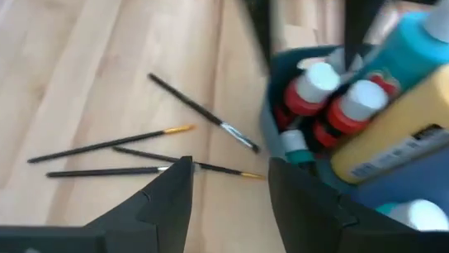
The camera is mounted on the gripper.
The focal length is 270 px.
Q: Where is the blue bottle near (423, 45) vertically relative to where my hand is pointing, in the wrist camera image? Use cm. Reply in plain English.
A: Looking through the wrist camera, the vertical separation between the gripper's forward line and the blue bottle near (423, 45) is 5.4 centimetres up.
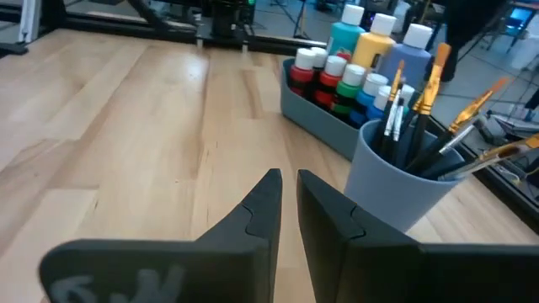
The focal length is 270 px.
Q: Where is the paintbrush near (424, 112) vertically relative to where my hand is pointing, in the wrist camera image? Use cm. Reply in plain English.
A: Looking through the wrist camera, the vertical separation between the gripper's forward line and the paintbrush near (424, 112) is 0.9 centimetres up.
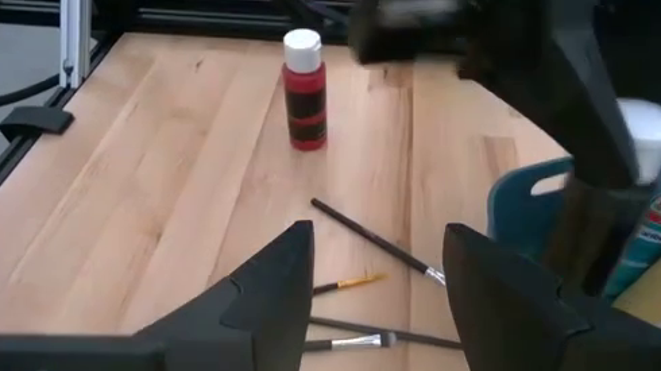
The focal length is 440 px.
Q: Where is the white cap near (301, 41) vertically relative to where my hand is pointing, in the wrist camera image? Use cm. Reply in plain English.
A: Looking through the wrist camera, the vertical separation between the gripper's forward line and the white cap near (301, 41) is 5.0 centimetres up.
